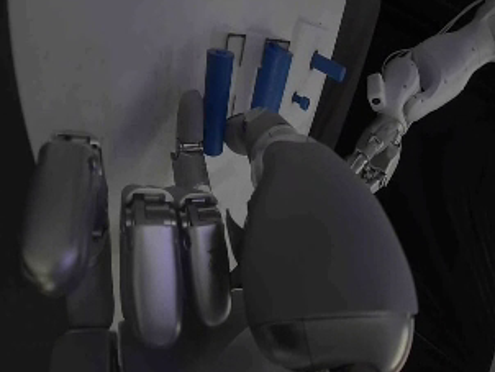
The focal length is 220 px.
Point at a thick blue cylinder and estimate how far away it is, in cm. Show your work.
Pixel: (272, 74)
Edges: (257, 73), (286, 81)
Apparent span = √((286 - 257)² + (81 - 73)²) = 30 px
Actual span ≈ 2.4 cm
Depth = focal length × actual span / apparent span = 220 × 2.4 / 30 = 17.6 cm
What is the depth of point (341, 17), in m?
0.302
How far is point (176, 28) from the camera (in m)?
0.118
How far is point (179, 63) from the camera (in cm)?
13.0
